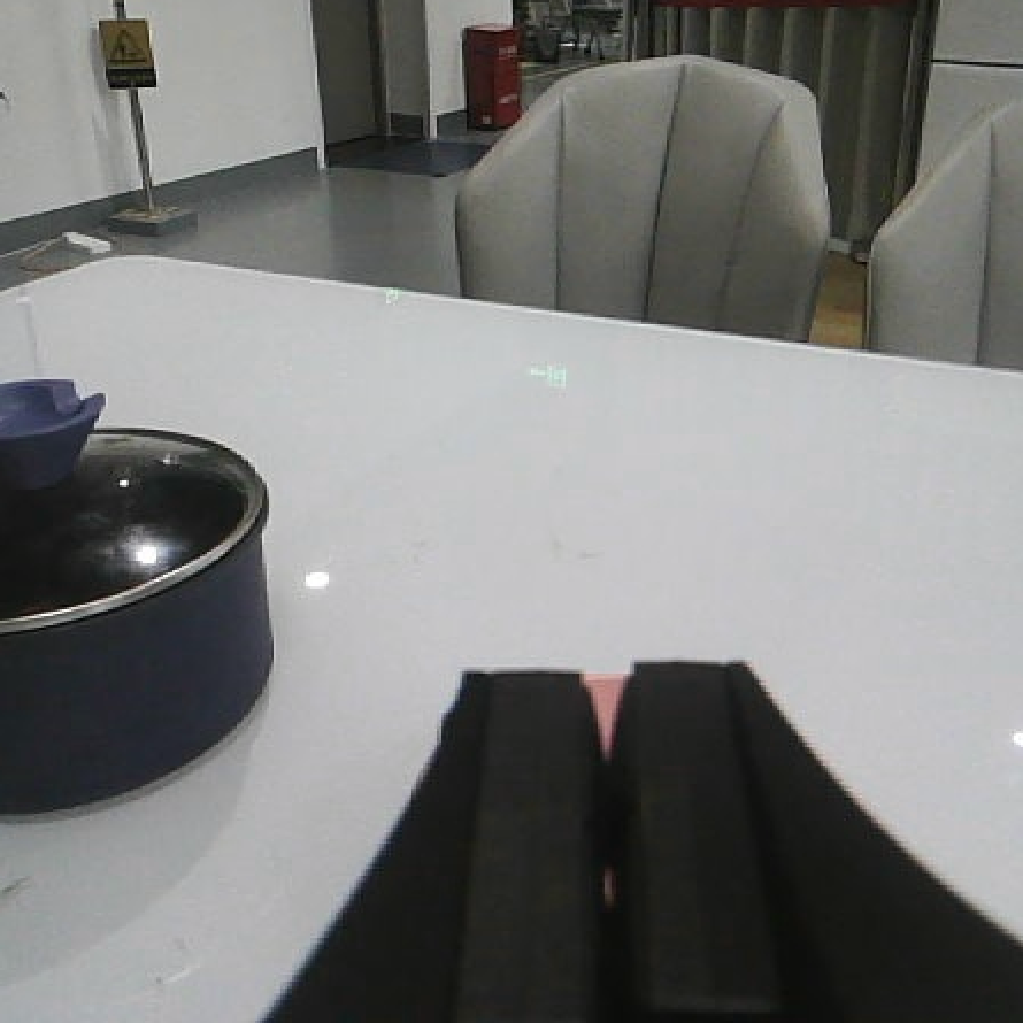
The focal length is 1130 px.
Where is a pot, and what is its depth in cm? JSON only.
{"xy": [63, 637], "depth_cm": 39.5}
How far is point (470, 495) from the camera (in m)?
0.682
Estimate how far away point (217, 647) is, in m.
0.438
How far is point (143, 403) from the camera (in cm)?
81.3
